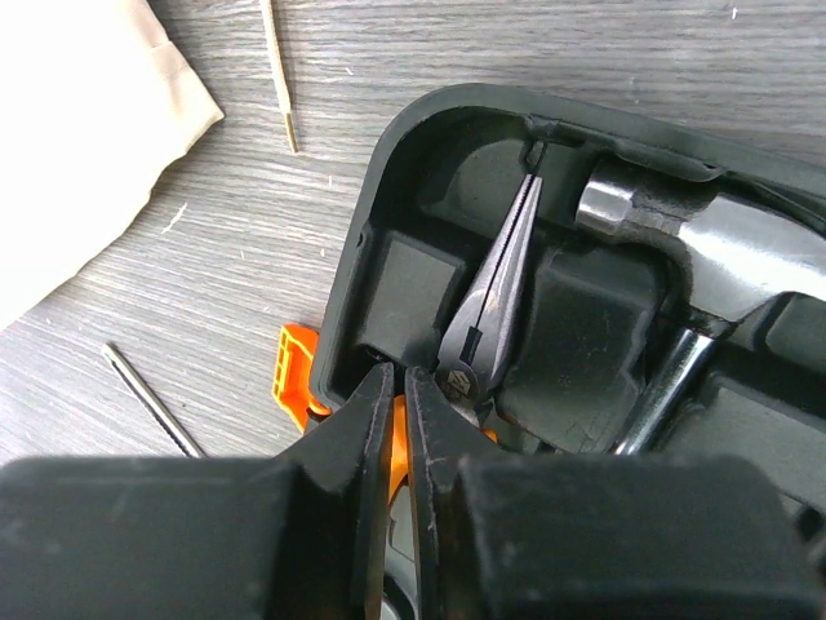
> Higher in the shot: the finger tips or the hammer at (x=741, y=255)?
the hammer at (x=741, y=255)
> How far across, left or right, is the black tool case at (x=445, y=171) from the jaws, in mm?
right 14
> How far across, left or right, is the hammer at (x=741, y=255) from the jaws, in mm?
right 73
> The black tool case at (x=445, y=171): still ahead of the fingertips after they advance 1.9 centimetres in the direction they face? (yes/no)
yes
